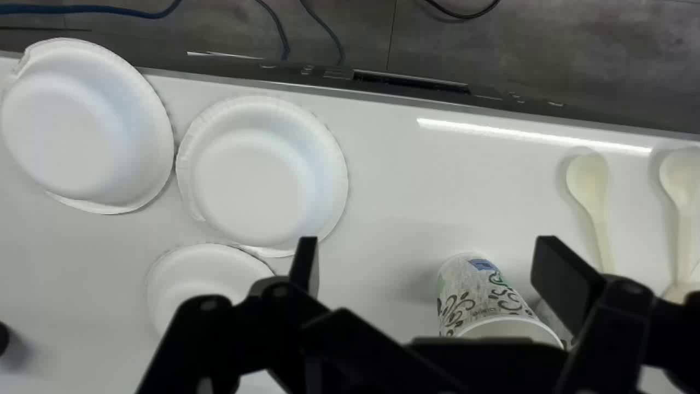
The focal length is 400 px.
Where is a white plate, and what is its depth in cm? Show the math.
Position in the image: (86, 129)
Edge pixels: (45, 190), (130, 65)
Size in the image = √((130 − 45)² + (190 − 65)²) = 151 px
Physical size ≈ 13.0 cm
Depth = focal length × physical size / size in the image = 400 × 13.0 / 151 = 34.4 cm
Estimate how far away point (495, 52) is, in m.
1.082
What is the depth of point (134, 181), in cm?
35.8
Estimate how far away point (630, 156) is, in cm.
34.6
